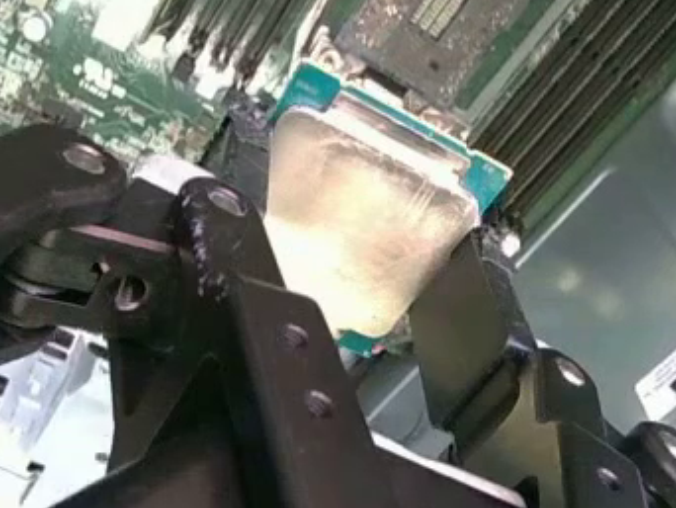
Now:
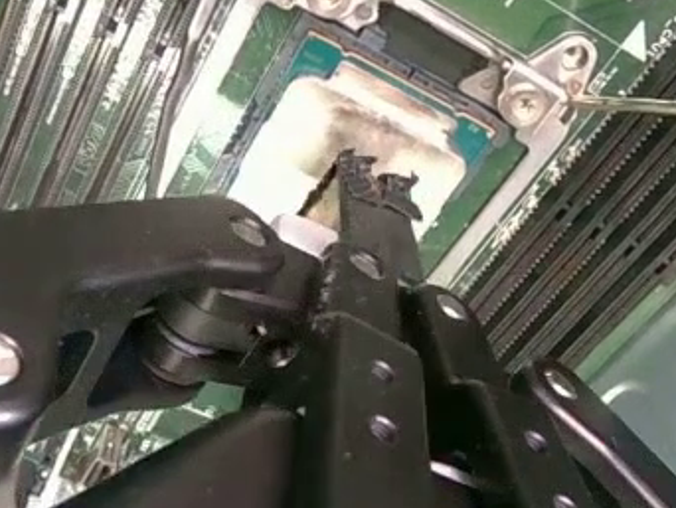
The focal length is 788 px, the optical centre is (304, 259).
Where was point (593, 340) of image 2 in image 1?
[592, 135]
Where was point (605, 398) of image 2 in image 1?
[597, 180]
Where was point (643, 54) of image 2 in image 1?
out of view
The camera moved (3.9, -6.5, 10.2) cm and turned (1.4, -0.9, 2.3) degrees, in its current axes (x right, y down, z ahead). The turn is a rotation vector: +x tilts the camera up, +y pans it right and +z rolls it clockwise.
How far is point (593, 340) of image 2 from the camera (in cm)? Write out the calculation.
Same point in image 1: (592, 135)
Lens distortion: small
Without the rotation = (592, 135) rotated by (-1.4, 0.9, -2.3) degrees = (600, 142)
Shift in y = 142 - 340 = -198 px
Pixels from centre = 142 - 259 = -117 px
Depth = (focal length * move down - pixels from centre * move ahead) / shift = (788 * (-6.5) - (-117) * 10.2) / (-198) = (-5122 - (-1193.4)) / (-198) = -3928.6 / (-198) = 19.8 cm
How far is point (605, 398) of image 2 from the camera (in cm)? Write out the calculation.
Same point in image 1: (597, 180)
Lens distortion: small
Without the rotation = (597, 180) rotated by (-1.4, 0.9, -2.3) degrees = (607, 187)
Shift in y = 187 - 398 = -211 px
Pixels from centre = 187 - 259 = -72 px
Depth = (focal length * move down - pixels from centre * move ahead) / shift = (788 * (-6.5) - (-72) * 10.2) / (-211) = (-5122 - (-734.4)) / (-211) = -4387.6 / (-211) = 20.8 cm
